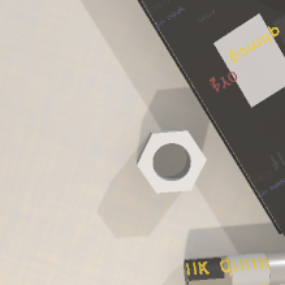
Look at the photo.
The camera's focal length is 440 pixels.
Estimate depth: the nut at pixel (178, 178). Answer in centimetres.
23.7 cm.
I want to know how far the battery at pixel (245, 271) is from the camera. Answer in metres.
0.240 m.
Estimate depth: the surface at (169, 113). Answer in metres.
0.249 m.
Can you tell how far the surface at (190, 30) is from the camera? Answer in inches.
9.2 in.
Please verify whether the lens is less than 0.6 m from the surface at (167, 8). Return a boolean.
True
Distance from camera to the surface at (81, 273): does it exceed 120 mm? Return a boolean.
True
